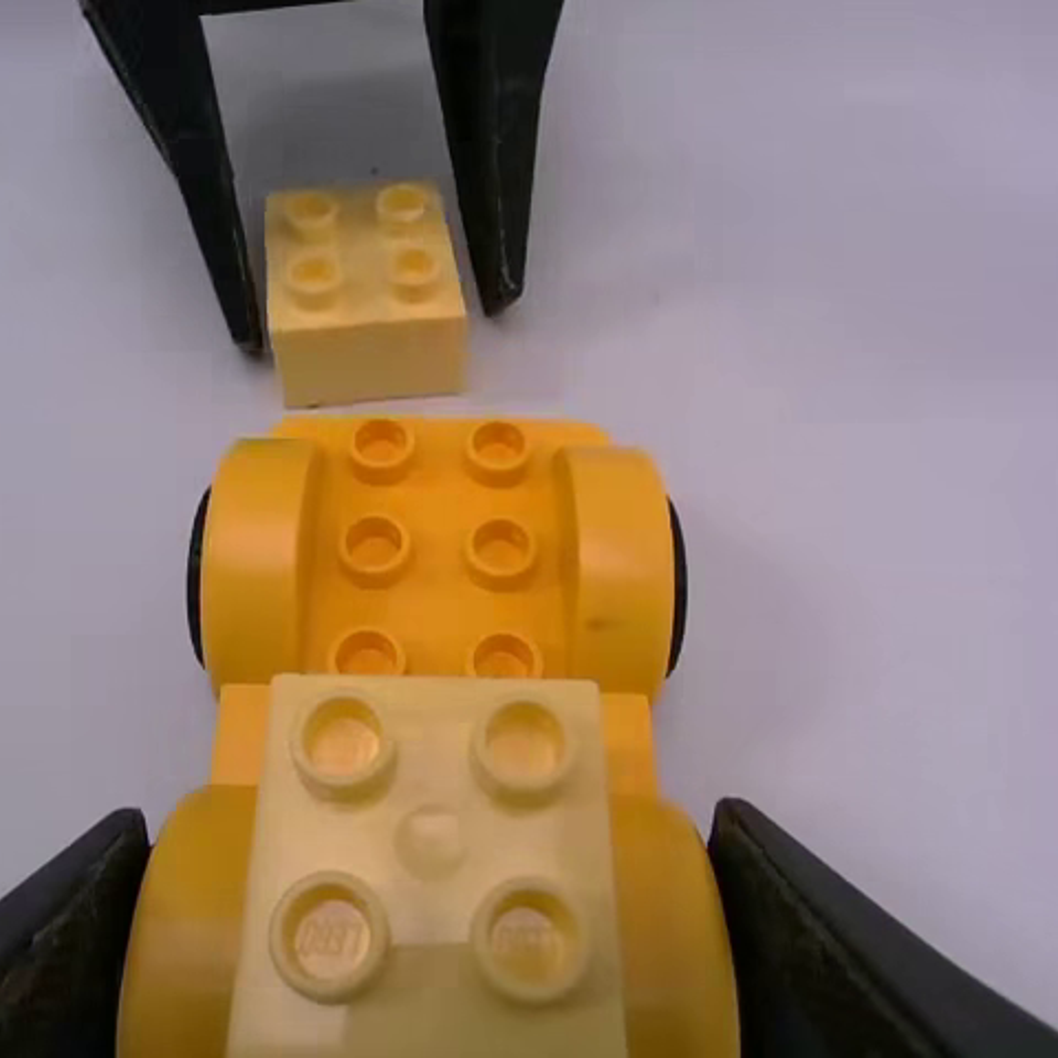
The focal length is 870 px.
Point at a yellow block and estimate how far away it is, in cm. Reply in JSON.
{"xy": [450, 545], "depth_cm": 11.1}
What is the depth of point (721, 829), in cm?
8.8
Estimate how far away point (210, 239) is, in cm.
14.0
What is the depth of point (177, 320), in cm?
16.2
